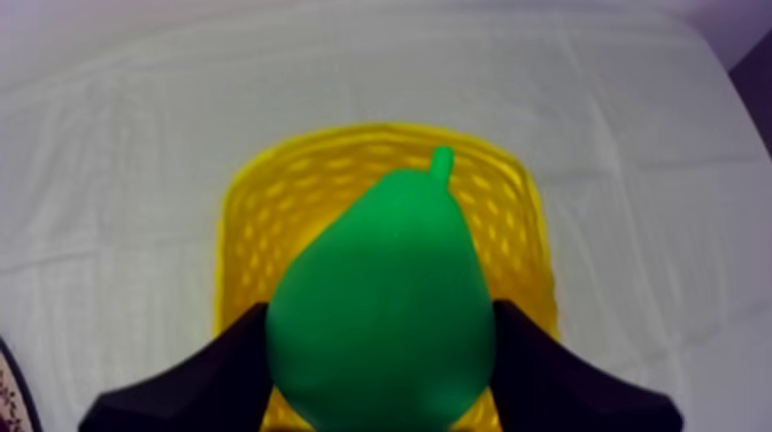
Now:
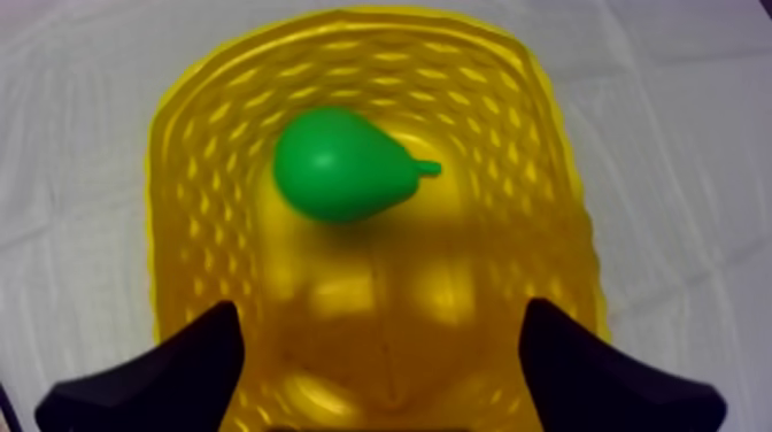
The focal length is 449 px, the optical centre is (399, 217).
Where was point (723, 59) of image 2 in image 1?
[701, 166]
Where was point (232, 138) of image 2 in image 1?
[282, 209]
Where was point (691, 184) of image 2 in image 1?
[656, 278]
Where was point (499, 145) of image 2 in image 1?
[494, 239]
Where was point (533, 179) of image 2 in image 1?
[517, 269]
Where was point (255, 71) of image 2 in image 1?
[309, 161]
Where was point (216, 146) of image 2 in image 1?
[269, 214]
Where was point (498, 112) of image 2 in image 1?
[497, 213]
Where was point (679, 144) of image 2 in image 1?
[650, 243]
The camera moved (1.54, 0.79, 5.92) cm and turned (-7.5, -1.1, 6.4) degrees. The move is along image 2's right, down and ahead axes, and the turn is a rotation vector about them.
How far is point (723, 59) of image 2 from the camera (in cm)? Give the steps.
Same point in image 1: (701, 166)
Lens distortion: too large to triangulate
Depth ≈ 33.3 cm
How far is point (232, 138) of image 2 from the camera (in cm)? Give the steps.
Same point in image 1: (282, 209)
Lens distortion: too large to triangulate
Depth ≈ 22.7 cm
